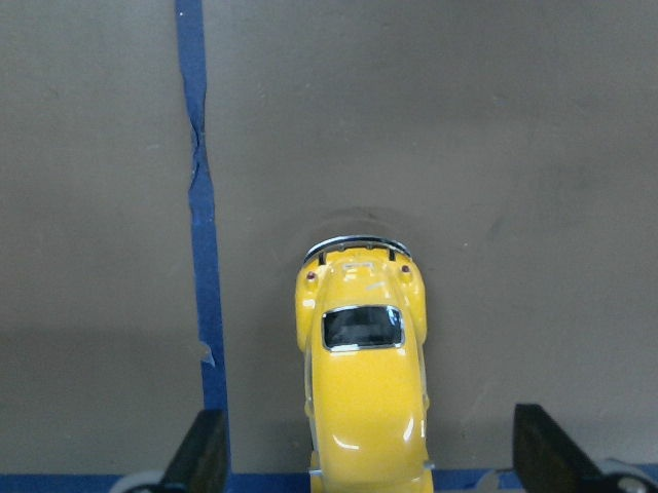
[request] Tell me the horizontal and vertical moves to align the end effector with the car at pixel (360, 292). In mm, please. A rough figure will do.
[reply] left: 2 millimetres; up: 41 millimetres
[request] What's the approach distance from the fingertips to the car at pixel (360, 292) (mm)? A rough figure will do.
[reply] 9 millimetres
